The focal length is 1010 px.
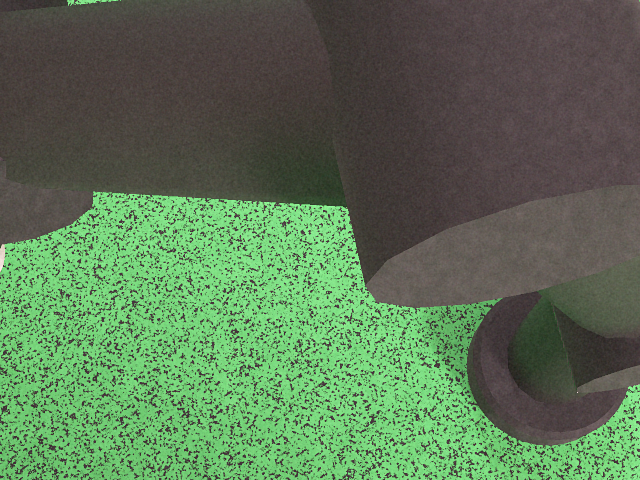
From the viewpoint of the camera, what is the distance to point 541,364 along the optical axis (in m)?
0.542

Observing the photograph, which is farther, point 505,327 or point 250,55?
point 505,327

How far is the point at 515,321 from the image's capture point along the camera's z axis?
0.618m

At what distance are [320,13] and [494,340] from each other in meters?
0.421

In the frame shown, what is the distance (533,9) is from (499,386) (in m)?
0.437

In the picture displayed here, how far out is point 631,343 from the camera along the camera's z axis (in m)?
0.420

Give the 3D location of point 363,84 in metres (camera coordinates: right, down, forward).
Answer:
(0.009, -0.032, 0.207)

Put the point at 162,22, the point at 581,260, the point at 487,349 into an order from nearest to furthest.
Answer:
the point at 581,260, the point at 162,22, the point at 487,349

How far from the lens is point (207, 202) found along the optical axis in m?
0.679

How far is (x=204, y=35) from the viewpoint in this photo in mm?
245

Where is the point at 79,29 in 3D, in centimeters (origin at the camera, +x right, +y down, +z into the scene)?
(-6.5, -5.7, 27.4)

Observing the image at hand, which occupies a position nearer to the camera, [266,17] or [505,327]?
[266,17]

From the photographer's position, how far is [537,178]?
0.183 meters

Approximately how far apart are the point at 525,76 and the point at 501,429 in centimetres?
46.6

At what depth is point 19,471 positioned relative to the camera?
2.043ft

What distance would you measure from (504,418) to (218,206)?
0.761 feet

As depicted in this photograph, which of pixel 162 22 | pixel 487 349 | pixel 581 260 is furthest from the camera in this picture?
pixel 487 349

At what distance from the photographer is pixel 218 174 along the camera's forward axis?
25.3 centimetres

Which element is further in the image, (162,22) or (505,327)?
(505,327)

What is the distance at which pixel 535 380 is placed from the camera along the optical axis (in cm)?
57.1

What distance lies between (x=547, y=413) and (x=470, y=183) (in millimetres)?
441

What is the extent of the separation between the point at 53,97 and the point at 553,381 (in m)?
0.360

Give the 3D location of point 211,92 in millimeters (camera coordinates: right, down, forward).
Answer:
(-26, -35, 240)
